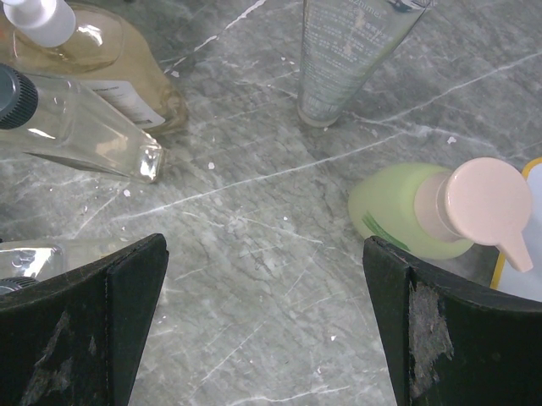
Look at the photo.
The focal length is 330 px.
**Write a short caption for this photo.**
Bottles on a grey marbled surface

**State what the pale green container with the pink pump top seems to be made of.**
It seems to be made of translucent plastic.

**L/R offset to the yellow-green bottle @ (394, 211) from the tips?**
right 0.087 m

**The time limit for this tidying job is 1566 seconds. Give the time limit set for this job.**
1566 seconds

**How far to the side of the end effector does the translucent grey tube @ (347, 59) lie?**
right 0.053 m

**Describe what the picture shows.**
Two dark gripper fingers reach over a grey marbled surface with several clear and tinted bottles and a translucent tube around the edges.

